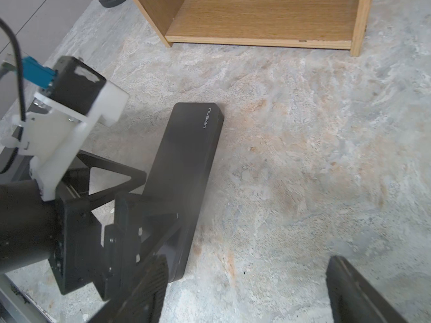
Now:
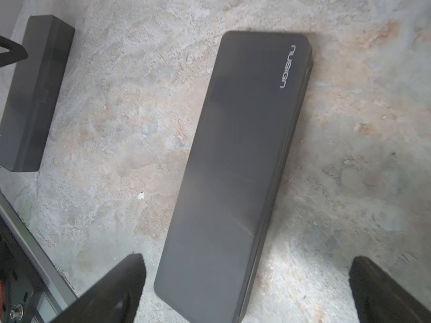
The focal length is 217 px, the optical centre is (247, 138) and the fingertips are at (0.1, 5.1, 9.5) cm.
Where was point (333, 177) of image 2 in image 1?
[238, 176]
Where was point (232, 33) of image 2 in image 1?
[179, 103]
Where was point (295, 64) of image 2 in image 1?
[211, 117]
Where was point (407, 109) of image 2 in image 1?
[270, 138]
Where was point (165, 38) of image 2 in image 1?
[143, 107]
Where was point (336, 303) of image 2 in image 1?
[239, 248]
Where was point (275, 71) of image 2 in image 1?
[200, 120]
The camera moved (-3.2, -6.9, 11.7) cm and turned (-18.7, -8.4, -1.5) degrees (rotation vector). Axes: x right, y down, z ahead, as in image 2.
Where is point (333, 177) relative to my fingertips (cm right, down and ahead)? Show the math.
Match in image 1: (238, 176)
Lens distortion: small
Without the rotation = (238, 176) rotated by (18.7, 8.4, 1.5) degrees = (270, 105)
Shift in y = 105 − 177 = -72 px
Pixels from centre = 105 − 138 = -33 px
Depth = (focal length × move down − pixels from centre × move ahead) / shift = (217 × (-6.9) − (-33) × 11.7) / (-72) = (-1497.3 − (-386.1)) / (-72) = -1111.2 / (-72) = 15.4 cm
Right of the camera ≈ 6.1 cm
Down from the camera ≈ 2.6 cm
From the fingertips = (right, down, depth) − fingertips = (6.1, 2.6, 15.4) − (0.1, 5.1, 9.5) = (6.0, -2.5, 5.9) cm
Is that point where the fingertips would close? no
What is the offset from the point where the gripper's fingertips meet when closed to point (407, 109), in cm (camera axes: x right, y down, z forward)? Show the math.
Match in image 1: (270, 138)
Lens distortion: small
Without the rotation = (270, 138) rotated by (18.7, 8.4, 1.5) degrees = (306, 64)
Shift in x = 306 − 407 = -101 px
Pixels from centre = 306 − 247 = 59 px
Depth = (focal length × move right − pixels from centre × move ahead) / shift = (217 × (-3.2) − 59 × 11.7) / (-101) = (-694.4 − 690.3) / (-101) = -1384.7 / (-101) = 13.7 cm
Right of the camera = (x − centre x) × depth / focal length = (407 − 247) × 13.7 / 217 = 10.1 cm
Down from the camera = (y − centre y) × depth / focal length = (109 − 138) × 13.7 / 217 = -1.8 cm
From the fingertips = (right, down, depth) − fingertips = (10.1, -1.8, 13.7) − (0.1, 5.1, 9.5) = (10.0, -6.9, 4.2) cm
Is that point where the fingertips would close? no
